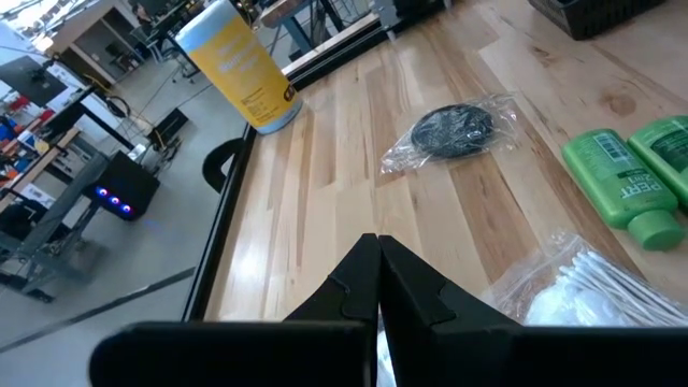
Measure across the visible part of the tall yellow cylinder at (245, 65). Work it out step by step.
Actual size: about 10.0 cm
Edge pixels: (219, 88), (264, 50)
Size in pixels = sqrt((264 - 219)^2 + (88 - 50)^2) = 59 px
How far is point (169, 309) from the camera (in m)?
2.076
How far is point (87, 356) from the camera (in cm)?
223.8
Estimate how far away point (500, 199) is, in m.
0.298
